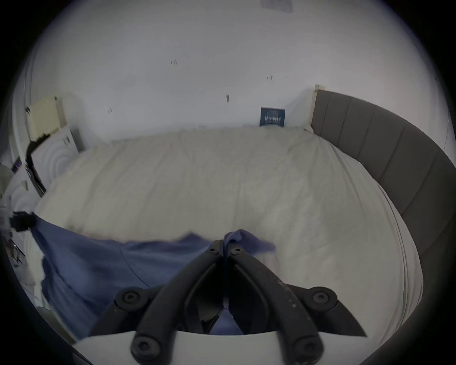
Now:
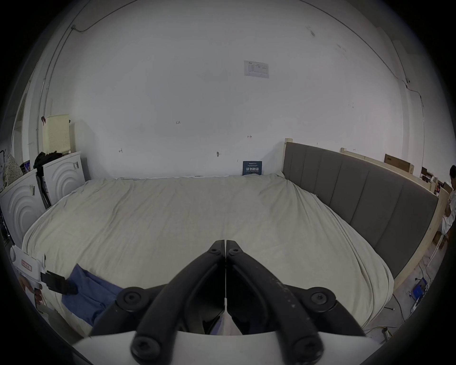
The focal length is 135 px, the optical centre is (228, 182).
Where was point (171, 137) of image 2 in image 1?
[166, 82]
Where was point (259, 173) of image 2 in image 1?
[281, 125]
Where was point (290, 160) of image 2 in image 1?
[323, 112]
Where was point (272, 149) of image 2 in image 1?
[298, 97]
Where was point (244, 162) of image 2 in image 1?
[263, 110]
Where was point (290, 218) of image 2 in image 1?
[337, 195]
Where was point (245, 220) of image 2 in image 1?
[273, 195]
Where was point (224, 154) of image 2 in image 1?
[236, 100]
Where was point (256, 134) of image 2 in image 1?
[278, 75]
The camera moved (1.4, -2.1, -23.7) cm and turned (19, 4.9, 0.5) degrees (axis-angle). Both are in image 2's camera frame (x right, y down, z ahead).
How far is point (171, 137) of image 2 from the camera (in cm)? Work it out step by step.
In image 1: (166, 82)
Lens distortion: too large to triangulate
Depth by eye ≈ 105.5 cm
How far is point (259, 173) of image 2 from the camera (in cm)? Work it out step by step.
In image 1: (281, 125)
Lens distortion: too large to triangulate
Depth by eye ≈ 123.5 cm
